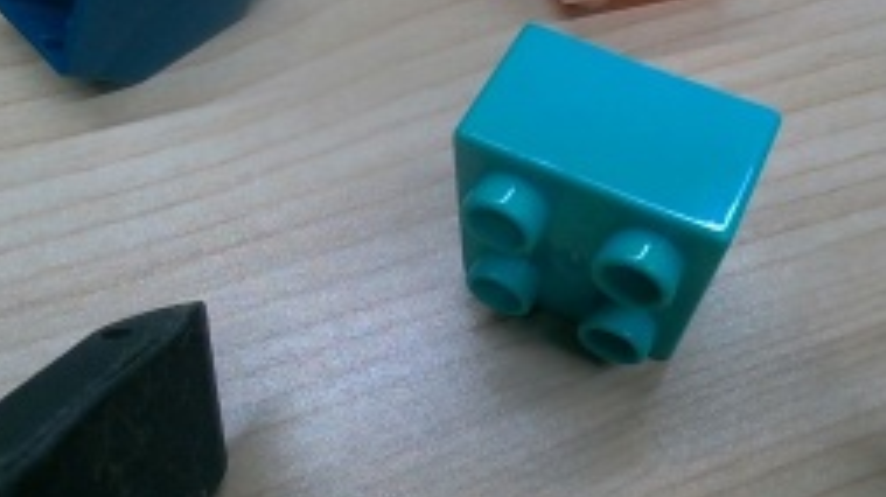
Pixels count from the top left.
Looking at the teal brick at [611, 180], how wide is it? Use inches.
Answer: About 1.2 in.
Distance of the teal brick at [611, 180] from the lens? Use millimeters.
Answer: About 80 mm.
